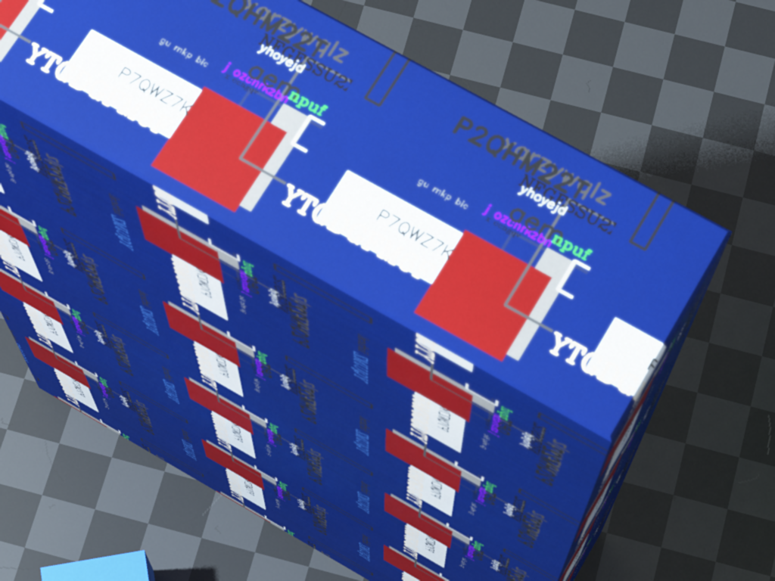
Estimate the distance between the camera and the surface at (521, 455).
49.1cm.

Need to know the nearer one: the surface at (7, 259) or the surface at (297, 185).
The surface at (297, 185).

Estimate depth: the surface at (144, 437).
71.7cm.

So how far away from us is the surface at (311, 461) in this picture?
61.3cm.

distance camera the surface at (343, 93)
47.0cm.

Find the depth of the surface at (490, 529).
56.8cm.

